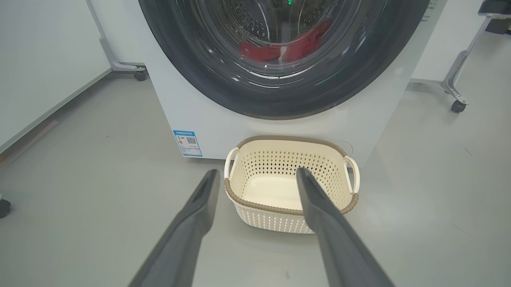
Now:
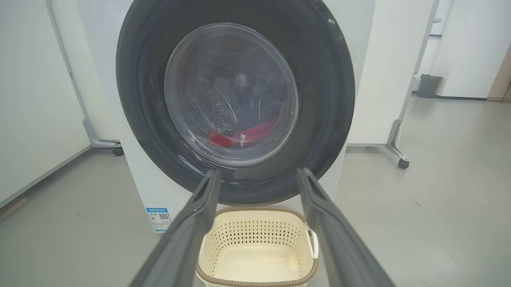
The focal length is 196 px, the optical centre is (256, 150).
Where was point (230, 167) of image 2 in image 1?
[265, 84]
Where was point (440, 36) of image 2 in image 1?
out of view
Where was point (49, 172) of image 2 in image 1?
[74, 94]
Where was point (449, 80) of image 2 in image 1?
out of view
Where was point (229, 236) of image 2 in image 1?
[258, 165]
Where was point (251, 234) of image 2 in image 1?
[281, 165]
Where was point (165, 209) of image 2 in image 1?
[192, 133]
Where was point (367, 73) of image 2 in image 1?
out of view
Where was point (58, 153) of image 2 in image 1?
[81, 75]
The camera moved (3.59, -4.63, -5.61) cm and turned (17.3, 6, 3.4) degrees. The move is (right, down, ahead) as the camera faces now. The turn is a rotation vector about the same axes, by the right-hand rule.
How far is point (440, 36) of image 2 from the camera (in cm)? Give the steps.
Match in image 1: out of view, so can't triangulate
Depth ≈ 208.1 cm
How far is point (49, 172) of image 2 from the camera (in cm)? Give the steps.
Match in image 1: (74, 94)
Lens distortion: too large to triangulate
Depth ≈ 76.2 cm
